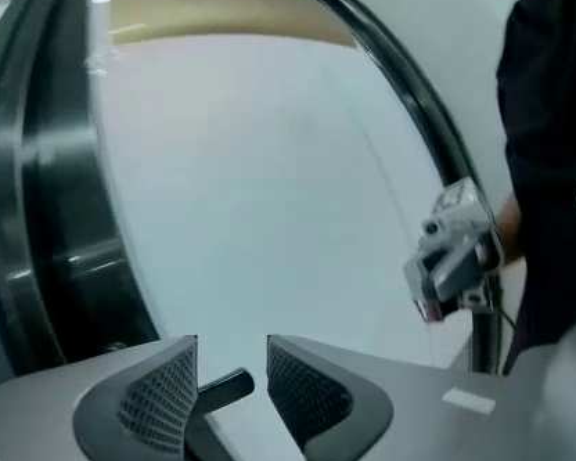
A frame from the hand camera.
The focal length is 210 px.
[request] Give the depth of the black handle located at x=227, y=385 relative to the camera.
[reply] It's 19.1 cm away.
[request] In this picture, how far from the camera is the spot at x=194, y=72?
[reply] Approximately 23.9 cm.
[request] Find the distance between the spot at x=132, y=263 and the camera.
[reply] 16.5 cm, roughly.
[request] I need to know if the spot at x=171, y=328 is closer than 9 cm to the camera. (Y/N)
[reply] N
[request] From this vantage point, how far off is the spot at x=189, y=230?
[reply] 20.2 cm.
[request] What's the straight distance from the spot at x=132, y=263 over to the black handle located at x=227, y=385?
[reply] ~17.1 cm
